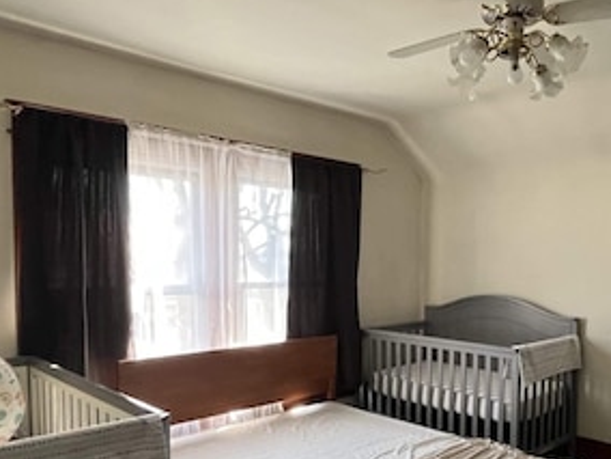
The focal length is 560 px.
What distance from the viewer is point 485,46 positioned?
1.88 metres

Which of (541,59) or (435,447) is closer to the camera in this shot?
(541,59)

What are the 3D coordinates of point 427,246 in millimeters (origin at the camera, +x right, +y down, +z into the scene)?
(1005, 144, 4426)

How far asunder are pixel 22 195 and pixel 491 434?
2.66m

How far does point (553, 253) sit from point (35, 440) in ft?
10.0

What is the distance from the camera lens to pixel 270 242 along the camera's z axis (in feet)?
11.9

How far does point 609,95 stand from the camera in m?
2.93

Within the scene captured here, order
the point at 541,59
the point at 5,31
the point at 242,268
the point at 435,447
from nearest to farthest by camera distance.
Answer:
1. the point at 541,59
2. the point at 435,447
3. the point at 5,31
4. the point at 242,268

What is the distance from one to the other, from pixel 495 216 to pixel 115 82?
245cm

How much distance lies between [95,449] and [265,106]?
8.11ft

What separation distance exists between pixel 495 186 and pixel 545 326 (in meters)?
1.08

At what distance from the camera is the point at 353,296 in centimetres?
392

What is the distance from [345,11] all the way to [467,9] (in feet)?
1.65

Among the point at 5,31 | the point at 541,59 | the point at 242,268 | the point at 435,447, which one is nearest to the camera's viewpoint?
the point at 541,59

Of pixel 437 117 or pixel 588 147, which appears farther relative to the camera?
pixel 437 117

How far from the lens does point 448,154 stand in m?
4.13

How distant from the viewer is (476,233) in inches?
159

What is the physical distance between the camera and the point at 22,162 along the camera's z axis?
2.90 metres

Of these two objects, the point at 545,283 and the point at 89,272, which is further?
the point at 545,283

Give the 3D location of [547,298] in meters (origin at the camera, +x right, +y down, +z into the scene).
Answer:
(1.65, 0.46, 3.54)

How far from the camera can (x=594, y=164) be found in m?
3.32

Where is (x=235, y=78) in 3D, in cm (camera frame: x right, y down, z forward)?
(-33, -82, 345)

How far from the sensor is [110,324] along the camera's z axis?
2989 mm
